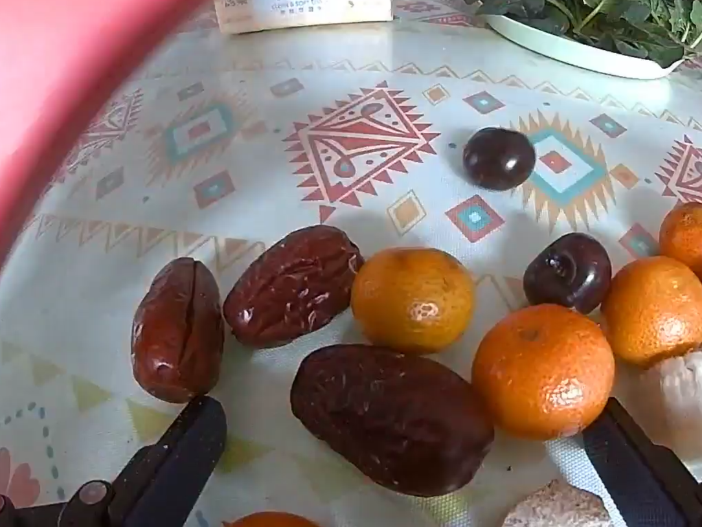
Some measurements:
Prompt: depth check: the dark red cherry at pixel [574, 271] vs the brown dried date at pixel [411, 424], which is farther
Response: the dark red cherry

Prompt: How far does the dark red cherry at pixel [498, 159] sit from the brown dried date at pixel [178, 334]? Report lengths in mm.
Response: approximately 123 millimetres

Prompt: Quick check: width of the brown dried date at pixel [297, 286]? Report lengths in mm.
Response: approximately 27 millimetres

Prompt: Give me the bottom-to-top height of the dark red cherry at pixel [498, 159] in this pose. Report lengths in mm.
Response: approximately 23 millimetres

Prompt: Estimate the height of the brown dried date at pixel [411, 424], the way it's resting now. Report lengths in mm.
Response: approximately 29 millimetres

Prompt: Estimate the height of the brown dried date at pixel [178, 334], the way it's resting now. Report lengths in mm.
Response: approximately 29 millimetres

